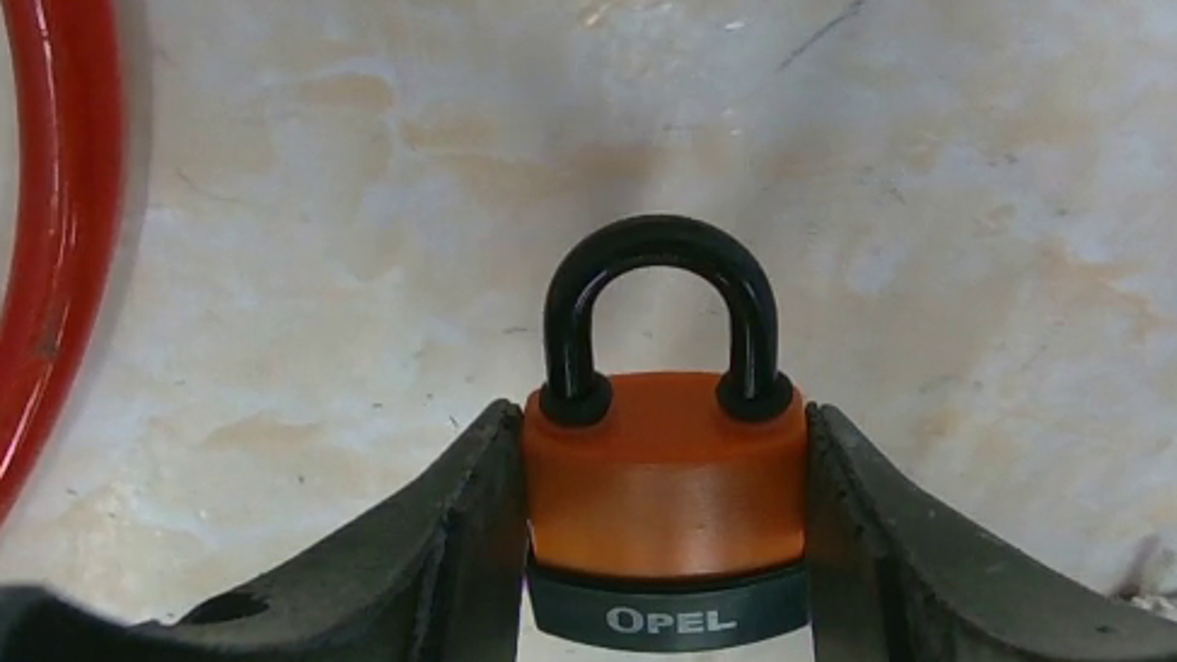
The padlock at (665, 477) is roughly 4cm across.
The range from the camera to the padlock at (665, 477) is 13cm.
